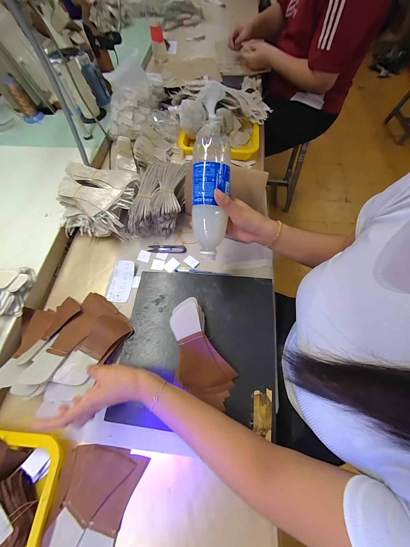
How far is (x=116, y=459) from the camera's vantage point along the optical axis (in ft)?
1.19

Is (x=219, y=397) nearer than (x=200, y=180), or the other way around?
(x=200, y=180)

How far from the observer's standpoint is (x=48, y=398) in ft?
1.21

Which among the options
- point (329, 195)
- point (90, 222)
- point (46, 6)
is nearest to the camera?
point (90, 222)

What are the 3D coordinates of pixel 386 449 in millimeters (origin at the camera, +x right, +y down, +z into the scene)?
(142, 138, 161)

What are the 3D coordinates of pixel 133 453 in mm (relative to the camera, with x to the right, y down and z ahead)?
(-127, 321, 367)

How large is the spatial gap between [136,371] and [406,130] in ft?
8.11

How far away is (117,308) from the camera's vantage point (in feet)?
1.57

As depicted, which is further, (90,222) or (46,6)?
(46,6)

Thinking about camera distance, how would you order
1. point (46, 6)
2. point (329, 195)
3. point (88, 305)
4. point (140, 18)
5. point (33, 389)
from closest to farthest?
1. point (33, 389)
2. point (88, 305)
3. point (46, 6)
4. point (140, 18)
5. point (329, 195)

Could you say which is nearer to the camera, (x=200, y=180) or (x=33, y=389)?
(x=200, y=180)

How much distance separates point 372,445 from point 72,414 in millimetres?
345

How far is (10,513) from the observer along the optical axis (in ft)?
0.99

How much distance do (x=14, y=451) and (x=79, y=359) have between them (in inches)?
6.57

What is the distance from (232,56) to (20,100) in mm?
872

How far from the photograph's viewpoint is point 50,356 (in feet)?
1.29

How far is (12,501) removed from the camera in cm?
31.2

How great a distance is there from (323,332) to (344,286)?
0.06 meters

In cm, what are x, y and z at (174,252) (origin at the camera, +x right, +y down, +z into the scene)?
(-7.9, -5.3, 52.9)

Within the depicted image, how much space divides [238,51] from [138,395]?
1.32 m

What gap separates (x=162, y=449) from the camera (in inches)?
14.36

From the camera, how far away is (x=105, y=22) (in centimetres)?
98.9

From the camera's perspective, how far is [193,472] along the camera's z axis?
354 mm
